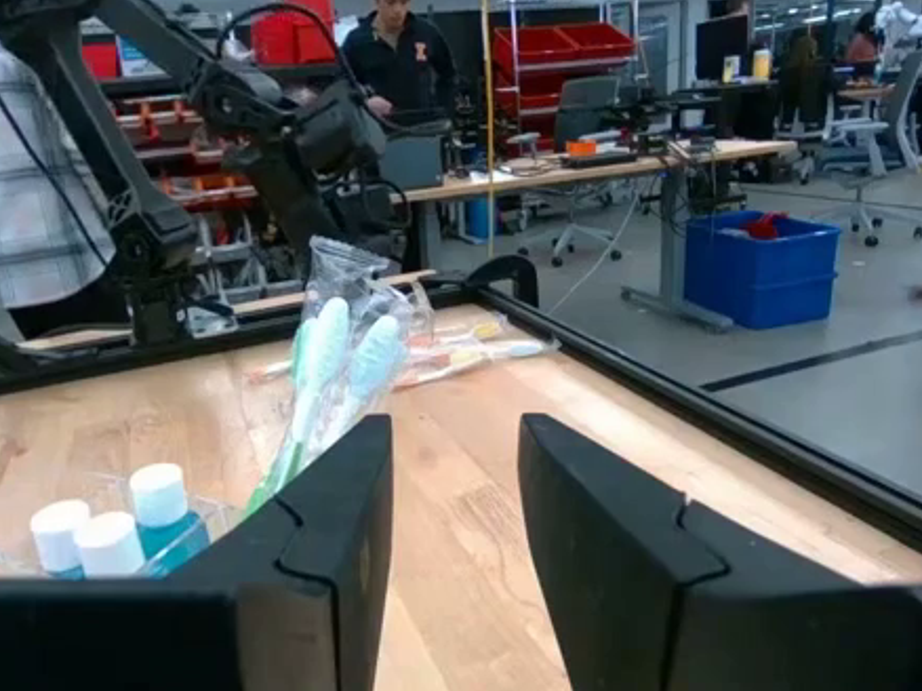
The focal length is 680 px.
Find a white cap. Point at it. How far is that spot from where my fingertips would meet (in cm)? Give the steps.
Where the fingertips would meet: at (456, 439), depth: about 10.9 cm
White cap: at (106, 538), depth: about 25.2 cm
Ahead = object depth - fingertip depth = 25.2 - 10.9 = 14.3 cm
Right of the fingertips: about -11.7 cm
Down from the fingertips: about 6.2 cm
Total distance = sqrt(ahead^2 + right^2 + down^2) = sqrt(14.3^2 + (-11.7)^2 + 6.2^2) = 19.5 cm
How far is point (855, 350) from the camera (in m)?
2.50
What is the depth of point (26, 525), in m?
0.44
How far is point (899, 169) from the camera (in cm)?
356.2
